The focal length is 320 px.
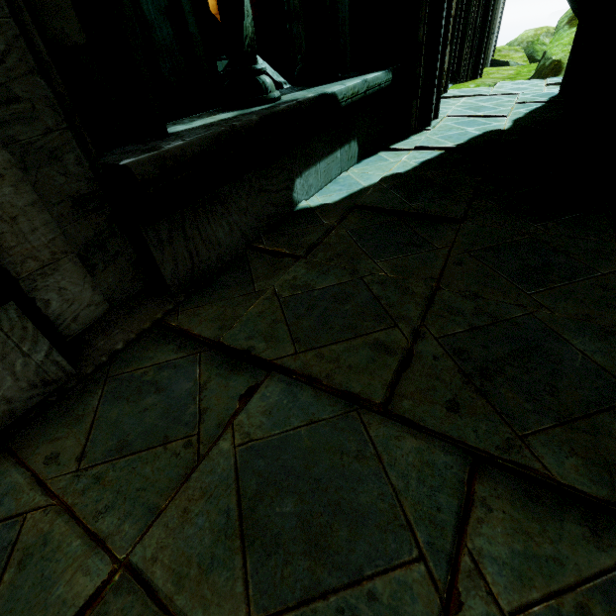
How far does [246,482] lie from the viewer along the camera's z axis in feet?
3.32

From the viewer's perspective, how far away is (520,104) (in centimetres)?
463

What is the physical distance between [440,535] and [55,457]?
134 cm

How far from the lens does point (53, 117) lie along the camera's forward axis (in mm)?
1186

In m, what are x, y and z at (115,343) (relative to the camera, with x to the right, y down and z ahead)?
(-0.93, 0.17, 1.52)

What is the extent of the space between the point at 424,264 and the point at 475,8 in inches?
306

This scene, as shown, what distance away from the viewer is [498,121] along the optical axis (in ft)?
13.5

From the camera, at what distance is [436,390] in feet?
3.84

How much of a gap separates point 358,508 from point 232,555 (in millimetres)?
369

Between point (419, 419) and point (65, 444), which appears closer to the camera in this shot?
point (419, 419)

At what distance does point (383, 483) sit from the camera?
3.18ft

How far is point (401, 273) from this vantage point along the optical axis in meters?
1.75

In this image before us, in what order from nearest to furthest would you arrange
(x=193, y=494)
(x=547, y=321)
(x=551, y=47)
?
(x=193, y=494) → (x=547, y=321) → (x=551, y=47)

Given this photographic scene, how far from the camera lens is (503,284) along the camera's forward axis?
161 centimetres

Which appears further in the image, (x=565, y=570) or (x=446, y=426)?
(x=446, y=426)

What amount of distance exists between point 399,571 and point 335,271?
4.32ft

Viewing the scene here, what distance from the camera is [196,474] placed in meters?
1.05

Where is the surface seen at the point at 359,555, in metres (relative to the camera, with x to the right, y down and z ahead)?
(0.13, 0.65, 0.84)

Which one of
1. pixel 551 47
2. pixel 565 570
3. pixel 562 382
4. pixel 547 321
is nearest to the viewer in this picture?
pixel 565 570

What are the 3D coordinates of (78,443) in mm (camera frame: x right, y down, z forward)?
(-881, 518, 1213)

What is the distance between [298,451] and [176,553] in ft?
1.42

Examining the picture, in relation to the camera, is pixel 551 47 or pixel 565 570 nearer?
pixel 565 570

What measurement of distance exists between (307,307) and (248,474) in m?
0.80
